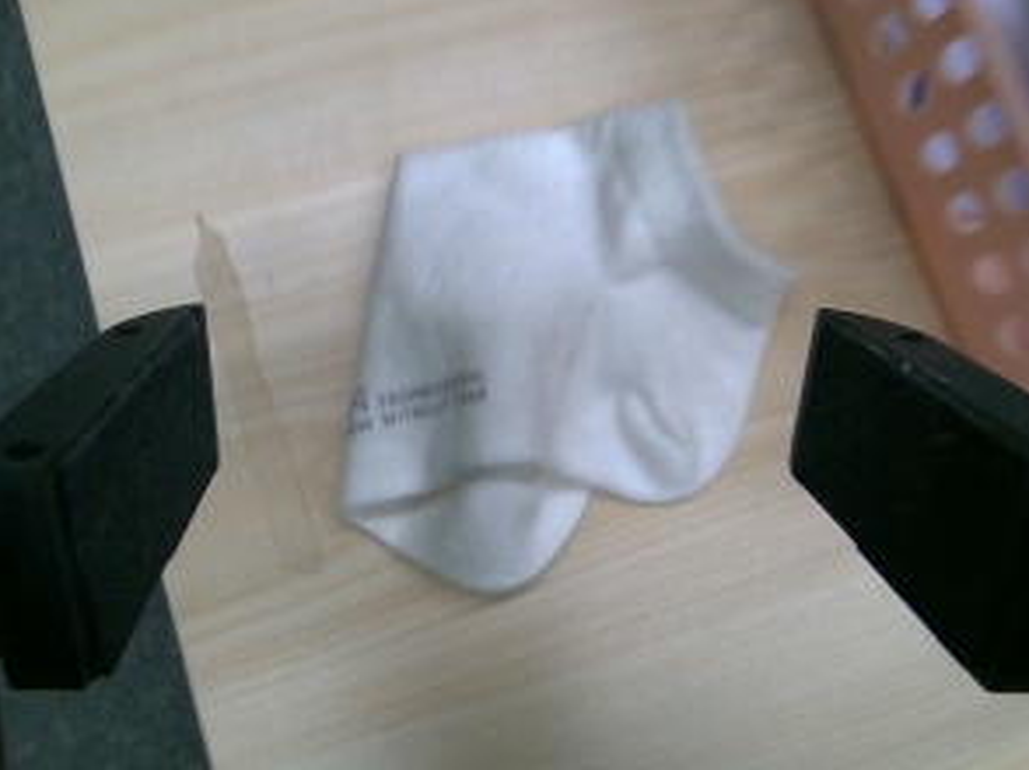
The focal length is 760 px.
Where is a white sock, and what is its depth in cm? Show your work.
Position in the image: (558, 334)
Edges: (554, 556), (586, 116)
Apparent size = √((586 − 554)² + (556 − 116)²) = 441 px
True size ≈ 11.1 cm
Distance from the camera = focal length × true size / apparent size = 760 × 11.1 / 441 = 19.1 cm
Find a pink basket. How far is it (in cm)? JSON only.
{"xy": [978, 155], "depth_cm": 16.2}
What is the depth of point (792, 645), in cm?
18.1
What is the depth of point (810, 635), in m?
0.182
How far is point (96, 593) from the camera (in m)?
0.072
